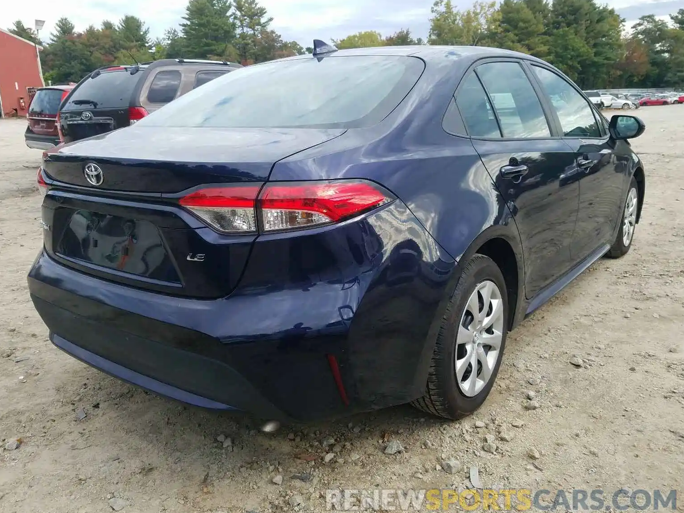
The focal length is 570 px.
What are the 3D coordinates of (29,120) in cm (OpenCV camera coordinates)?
(-576, -251, 1039)

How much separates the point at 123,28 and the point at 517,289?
3424 inches

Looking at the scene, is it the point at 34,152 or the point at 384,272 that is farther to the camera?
the point at 34,152

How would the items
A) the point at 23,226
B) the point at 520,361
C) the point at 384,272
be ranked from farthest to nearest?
the point at 23,226 → the point at 520,361 → the point at 384,272

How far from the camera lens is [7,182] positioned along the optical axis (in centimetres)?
929

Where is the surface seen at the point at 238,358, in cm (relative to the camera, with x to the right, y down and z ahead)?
(-34, 33, 183)

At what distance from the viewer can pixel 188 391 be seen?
1989mm

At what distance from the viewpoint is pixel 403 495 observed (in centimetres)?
212

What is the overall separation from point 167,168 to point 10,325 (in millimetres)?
2467

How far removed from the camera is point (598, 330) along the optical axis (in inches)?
136

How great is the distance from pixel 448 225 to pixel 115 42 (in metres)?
79.9

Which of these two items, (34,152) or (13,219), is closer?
(13,219)

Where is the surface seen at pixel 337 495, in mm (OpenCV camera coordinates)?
(-17, 900, 2124)

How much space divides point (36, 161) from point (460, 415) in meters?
12.3

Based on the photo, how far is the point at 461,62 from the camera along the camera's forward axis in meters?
2.65

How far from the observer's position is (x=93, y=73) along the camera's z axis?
784 centimetres

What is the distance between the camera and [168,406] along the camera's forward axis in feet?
8.97

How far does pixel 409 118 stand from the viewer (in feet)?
7.34

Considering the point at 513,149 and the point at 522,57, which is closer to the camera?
the point at 513,149

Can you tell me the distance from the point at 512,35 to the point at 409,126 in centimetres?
7225

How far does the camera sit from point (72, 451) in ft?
7.85

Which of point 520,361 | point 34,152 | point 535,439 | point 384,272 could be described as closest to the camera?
point 384,272

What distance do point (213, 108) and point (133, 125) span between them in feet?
1.39
